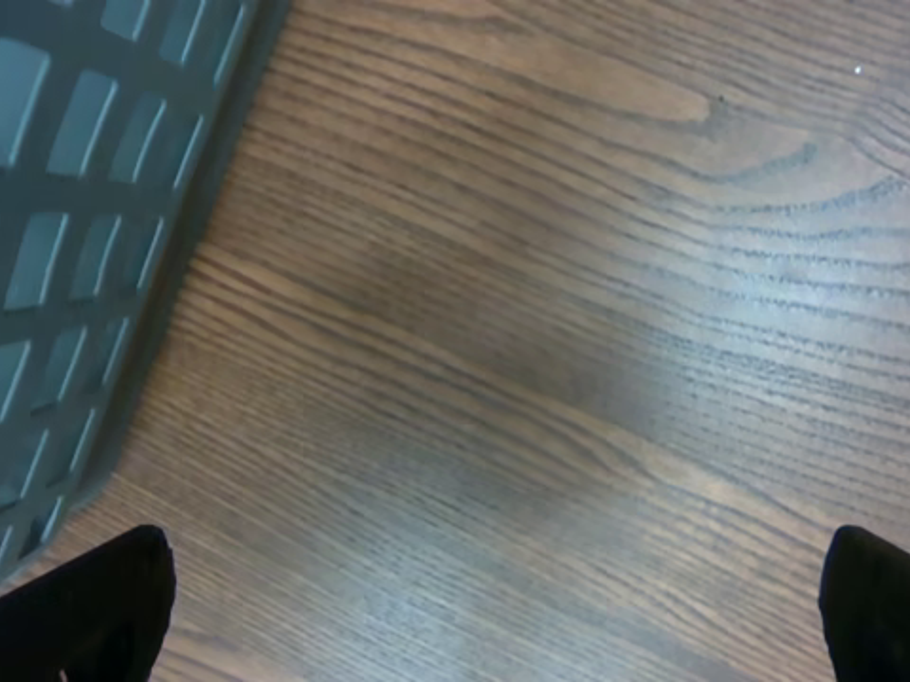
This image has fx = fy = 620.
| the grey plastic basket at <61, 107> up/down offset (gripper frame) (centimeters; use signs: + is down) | -5.9 |
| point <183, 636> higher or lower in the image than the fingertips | lower |
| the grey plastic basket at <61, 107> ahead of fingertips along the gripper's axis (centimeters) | 8.1 |
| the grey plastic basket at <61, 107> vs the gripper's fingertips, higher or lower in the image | higher |
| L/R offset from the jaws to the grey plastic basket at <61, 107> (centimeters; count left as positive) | 9.9 |
